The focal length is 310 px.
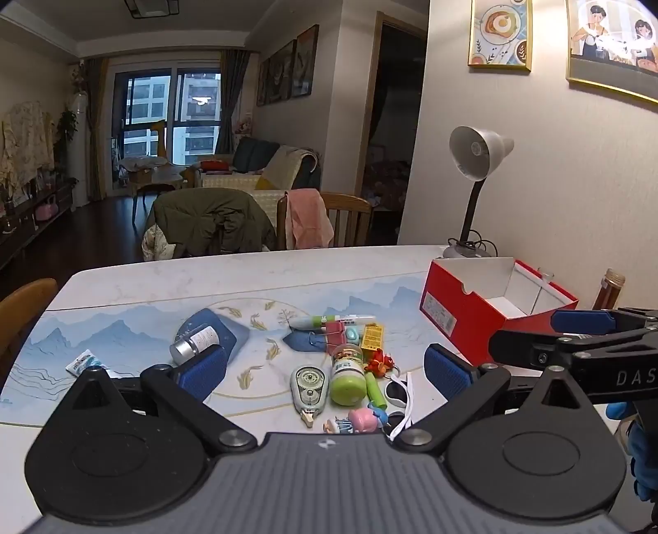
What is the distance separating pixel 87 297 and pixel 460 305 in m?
0.736

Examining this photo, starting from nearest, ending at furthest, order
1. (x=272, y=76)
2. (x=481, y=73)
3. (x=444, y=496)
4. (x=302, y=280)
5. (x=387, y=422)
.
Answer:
(x=444, y=496) → (x=387, y=422) → (x=302, y=280) → (x=481, y=73) → (x=272, y=76)

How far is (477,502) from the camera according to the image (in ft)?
0.126

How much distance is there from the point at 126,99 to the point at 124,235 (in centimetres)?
260.3

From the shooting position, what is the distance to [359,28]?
180.2 centimetres

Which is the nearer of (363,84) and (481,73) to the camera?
(481,73)

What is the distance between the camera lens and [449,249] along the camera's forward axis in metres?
0.906

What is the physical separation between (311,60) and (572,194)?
7.826ft

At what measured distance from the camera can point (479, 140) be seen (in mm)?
639

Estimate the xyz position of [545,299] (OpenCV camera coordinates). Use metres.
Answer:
(0.493, 0.057, 0.562)

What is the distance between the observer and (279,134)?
314.7cm

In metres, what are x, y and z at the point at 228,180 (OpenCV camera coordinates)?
(-0.872, -0.840, 2.566)

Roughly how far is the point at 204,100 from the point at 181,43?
43.13 inches

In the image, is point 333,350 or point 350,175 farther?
point 350,175

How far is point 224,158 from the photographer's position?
4.187 metres

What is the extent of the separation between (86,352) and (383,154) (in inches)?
199.81

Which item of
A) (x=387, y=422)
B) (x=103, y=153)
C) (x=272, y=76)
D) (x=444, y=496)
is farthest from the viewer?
(x=103, y=153)

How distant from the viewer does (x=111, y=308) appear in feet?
1.638

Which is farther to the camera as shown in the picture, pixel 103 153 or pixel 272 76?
pixel 103 153

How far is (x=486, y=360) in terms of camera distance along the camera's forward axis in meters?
0.423

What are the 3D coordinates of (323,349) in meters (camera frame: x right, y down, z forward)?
(-0.003, 0.122, 0.489)

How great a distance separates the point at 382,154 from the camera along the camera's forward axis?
4.793 metres

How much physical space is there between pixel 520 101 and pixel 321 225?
1.015 metres
